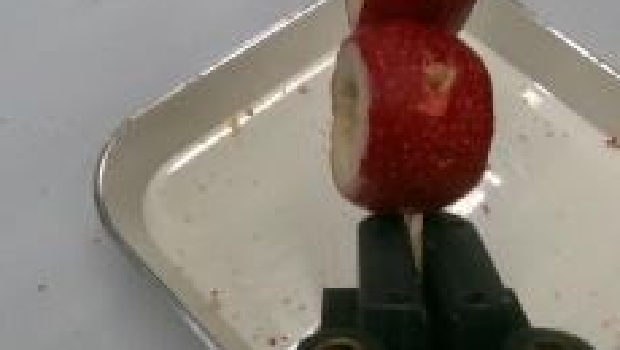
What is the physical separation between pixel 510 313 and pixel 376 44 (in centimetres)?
4.2

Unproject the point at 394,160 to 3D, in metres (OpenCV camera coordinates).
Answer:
(0.012, -0.002, 0.085)

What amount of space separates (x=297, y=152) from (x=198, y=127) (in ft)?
0.102

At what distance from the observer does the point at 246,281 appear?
0.524ft

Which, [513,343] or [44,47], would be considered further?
[44,47]

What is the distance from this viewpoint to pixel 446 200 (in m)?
0.090

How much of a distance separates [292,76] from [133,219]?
0.071m

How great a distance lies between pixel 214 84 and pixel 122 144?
0.033 m

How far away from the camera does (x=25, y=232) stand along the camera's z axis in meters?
0.169

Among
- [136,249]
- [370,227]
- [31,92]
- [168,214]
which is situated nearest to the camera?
[370,227]

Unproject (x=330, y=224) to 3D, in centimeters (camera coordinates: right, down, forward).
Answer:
(0.6, 1.5, 17.0)

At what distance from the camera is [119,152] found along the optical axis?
165 millimetres

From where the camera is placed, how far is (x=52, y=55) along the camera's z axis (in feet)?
0.672

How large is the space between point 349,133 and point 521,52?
135 mm

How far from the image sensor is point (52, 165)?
0.181 meters

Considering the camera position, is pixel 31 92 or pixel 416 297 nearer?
pixel 416 297

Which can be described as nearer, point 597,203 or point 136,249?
point 136,249

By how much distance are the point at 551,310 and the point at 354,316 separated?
0.099 meters

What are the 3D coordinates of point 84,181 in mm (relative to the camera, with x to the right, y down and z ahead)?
(-66, 2, 179)

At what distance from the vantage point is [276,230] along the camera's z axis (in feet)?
0.552

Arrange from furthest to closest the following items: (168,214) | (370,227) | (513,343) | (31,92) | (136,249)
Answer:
(31,92), (168,214), (136,249), (370,227), (513,343)

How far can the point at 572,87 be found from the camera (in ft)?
0.641

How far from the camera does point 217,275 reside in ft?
0.527
